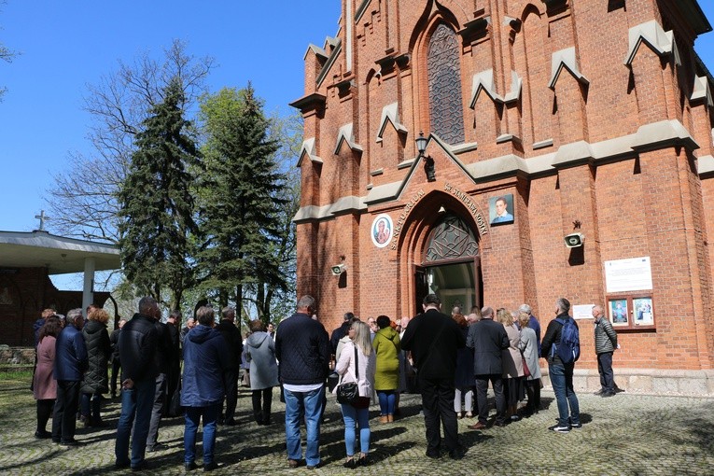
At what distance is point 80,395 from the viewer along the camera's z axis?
355 inches

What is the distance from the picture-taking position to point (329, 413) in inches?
383

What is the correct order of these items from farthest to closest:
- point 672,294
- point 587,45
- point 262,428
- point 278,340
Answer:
point 587,45 → point 672,294 → point 262,428 → point 278,340

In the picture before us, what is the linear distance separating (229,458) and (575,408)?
4689mm

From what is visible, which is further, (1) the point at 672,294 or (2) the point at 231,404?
(1) the point at 672,294

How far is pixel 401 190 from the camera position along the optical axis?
15.3m

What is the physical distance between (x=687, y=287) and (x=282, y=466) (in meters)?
8.92

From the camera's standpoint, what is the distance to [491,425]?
795 cm

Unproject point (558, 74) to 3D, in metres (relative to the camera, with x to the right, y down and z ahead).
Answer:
(4.89, -3.97, 12.81)

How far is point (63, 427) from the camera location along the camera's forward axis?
736 cm

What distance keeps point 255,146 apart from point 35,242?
1035cm

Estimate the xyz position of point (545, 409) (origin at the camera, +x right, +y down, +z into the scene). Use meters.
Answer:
(3.31, 3.01, 9.28)

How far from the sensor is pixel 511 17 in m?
14.2

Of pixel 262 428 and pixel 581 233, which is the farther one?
pixel 581 233

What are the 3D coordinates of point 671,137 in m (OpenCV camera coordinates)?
(6.53, -2.08, 10.97)

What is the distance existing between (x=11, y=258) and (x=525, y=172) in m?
25.5

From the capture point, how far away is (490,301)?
12938 mm

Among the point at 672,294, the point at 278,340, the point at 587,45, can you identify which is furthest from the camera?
the point at 587,45

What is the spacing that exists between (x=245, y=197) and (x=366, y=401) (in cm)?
1846

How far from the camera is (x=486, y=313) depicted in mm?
8031

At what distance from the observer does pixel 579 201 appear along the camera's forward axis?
39.8ft

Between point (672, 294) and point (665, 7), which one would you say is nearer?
point (672, 294)

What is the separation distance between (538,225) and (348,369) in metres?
8.28
